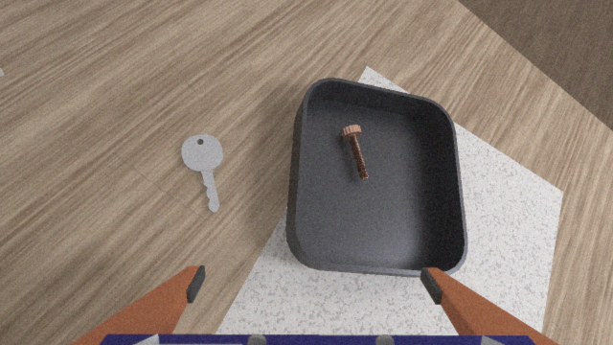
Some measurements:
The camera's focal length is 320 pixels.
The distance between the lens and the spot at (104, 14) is 0.215 m.
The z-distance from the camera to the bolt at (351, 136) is 0.221 m.
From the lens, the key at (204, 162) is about 0.198 m away.
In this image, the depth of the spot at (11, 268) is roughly 0.159 m.
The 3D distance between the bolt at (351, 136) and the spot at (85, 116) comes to 0.166 m.
